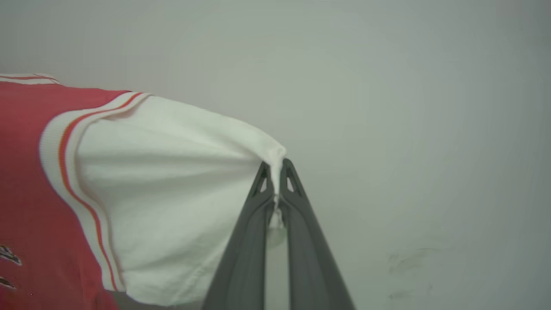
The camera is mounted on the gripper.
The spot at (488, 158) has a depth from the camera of 10.9 in.
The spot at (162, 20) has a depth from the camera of 8.7 in.
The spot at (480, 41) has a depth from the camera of 9.3 in.
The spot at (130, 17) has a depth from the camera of 8.6 in.
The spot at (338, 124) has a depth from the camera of 10.2 in.
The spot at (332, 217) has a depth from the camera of 12.1 in.
